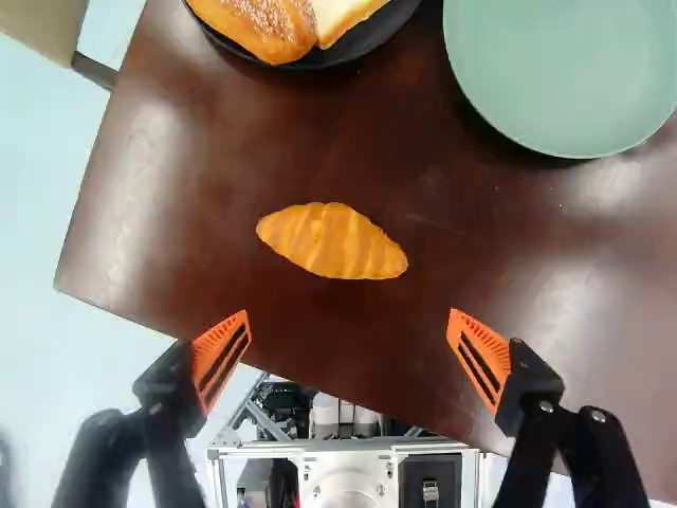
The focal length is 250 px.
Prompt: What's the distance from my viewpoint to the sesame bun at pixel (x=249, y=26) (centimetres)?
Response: 20.0 cm.

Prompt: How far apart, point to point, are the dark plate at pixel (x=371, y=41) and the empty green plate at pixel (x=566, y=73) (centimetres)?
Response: 19.9 cm.

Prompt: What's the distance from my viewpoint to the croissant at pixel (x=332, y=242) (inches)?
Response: 8.5 in.

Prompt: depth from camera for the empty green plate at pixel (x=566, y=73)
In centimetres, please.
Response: 24.8 cm.

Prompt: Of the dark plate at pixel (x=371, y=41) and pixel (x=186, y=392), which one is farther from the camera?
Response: The dark plate at pixel (x=371, y=41).

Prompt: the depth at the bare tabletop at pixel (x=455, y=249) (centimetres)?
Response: 26.1 cm.

